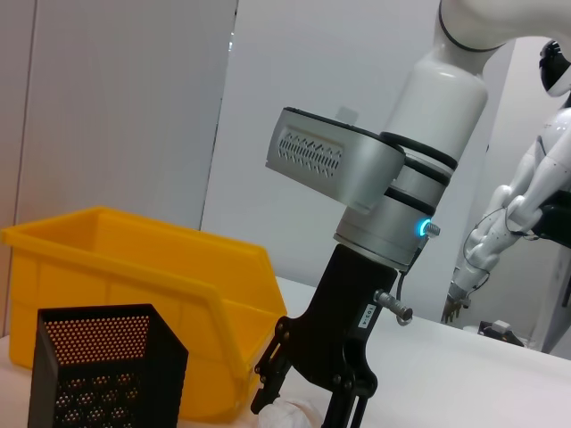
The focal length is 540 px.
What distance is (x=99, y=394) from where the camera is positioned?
294mm

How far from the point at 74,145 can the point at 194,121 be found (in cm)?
25.3

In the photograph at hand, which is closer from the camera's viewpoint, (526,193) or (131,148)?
(131,148)

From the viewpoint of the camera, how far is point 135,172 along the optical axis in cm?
65.8

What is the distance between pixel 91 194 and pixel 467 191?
1.687 feet

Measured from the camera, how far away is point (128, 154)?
2.086 feet

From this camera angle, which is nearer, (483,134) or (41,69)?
(41,69)

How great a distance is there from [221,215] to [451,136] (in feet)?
1.833

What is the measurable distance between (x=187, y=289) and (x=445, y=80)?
229 millimetres

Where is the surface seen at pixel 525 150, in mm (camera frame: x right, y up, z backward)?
(1078, 291, -2408)

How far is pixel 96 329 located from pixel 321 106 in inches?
21.35

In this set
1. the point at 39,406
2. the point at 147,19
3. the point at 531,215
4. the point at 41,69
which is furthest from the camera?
the point at 531,215

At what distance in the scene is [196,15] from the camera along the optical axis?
71.0 cm

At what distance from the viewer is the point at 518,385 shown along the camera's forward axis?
2.040ft

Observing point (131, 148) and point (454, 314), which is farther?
point (454, 314)

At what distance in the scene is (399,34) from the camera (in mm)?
771

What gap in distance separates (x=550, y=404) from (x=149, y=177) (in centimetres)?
53.2

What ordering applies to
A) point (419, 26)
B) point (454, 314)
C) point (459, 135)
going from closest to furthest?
point (459, 135)
point (419, 26)
point (454, 314)

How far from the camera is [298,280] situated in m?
0.858

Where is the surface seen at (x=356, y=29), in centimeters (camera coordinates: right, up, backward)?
(11.0, 26.8, -78.2)

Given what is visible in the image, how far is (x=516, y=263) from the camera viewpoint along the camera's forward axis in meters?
2.459

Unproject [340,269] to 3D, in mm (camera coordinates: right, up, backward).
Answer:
(41, -36, -362)

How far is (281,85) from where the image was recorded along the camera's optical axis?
0.817m
